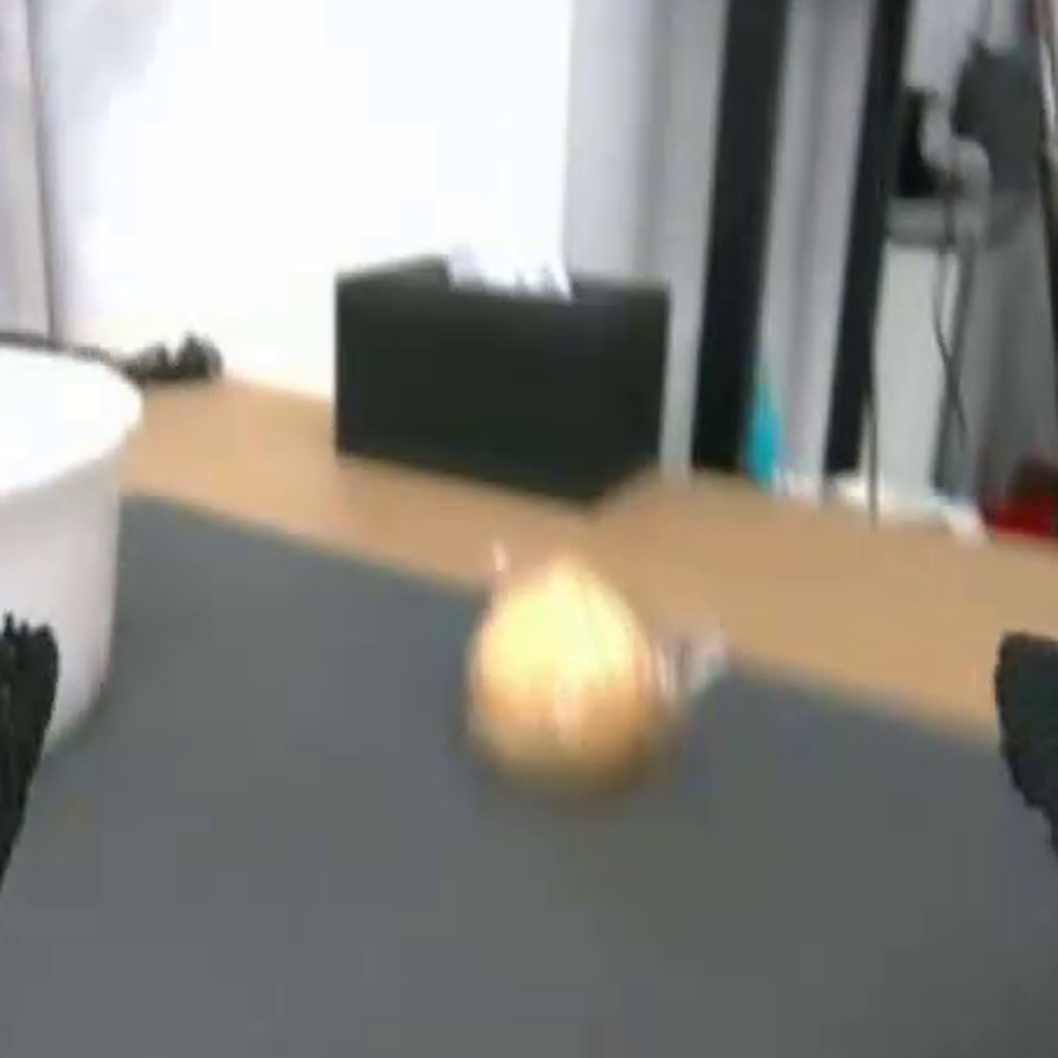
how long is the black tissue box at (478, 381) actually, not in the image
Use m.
0.225 metres.

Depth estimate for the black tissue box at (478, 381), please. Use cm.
74.5 centimetres.

